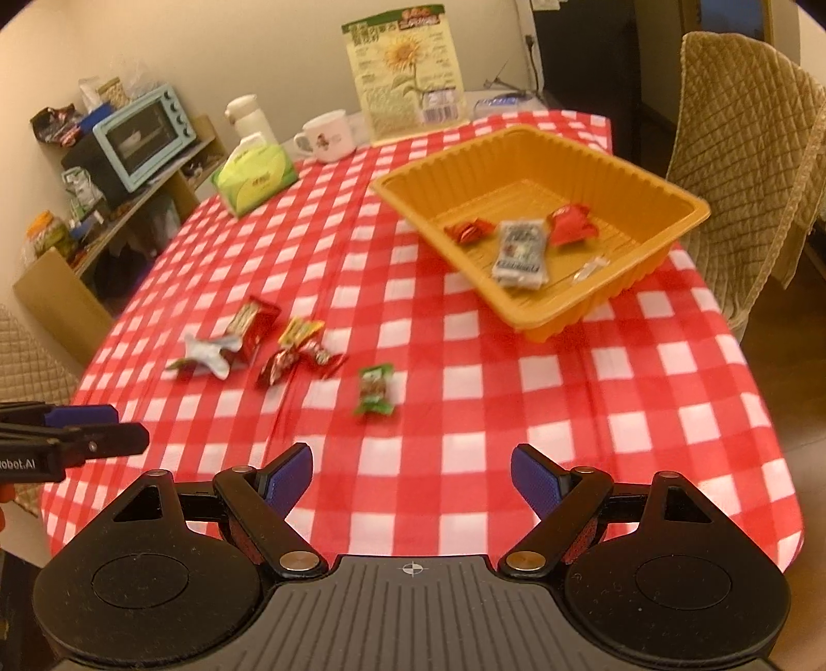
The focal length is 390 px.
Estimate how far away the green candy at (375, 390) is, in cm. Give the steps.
Actual span ≈ 3.7 cm
Endpoints: (375, 365), (375, 414)
Span in the image = 414 − 365 = 49 px
Depth = focal length × actual span ÷ span in the image = 390 × 3.7 ÷ 49 = 29.4 cm
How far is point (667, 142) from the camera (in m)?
1.91
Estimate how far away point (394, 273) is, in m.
0.38
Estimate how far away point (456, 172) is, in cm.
40.4
